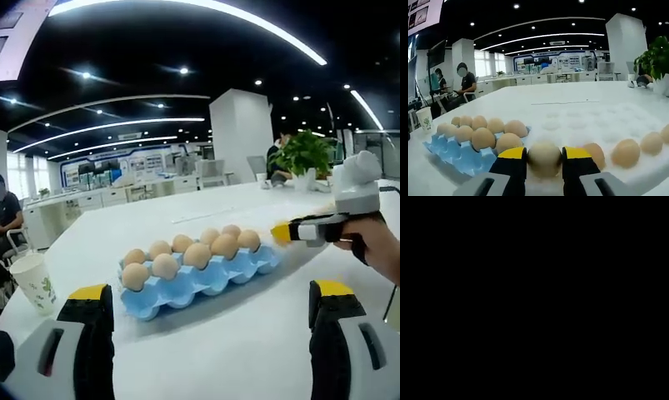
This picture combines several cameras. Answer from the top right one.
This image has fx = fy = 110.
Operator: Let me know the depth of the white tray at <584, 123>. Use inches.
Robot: 8.0 inches
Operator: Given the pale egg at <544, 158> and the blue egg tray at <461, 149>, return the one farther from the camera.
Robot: the blue egg tray
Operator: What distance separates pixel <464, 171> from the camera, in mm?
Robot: 102 millimeters
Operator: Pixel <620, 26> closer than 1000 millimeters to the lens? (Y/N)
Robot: N
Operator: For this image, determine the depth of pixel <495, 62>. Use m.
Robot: 5.966 meters
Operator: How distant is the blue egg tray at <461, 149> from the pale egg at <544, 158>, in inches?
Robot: 5.5 inches
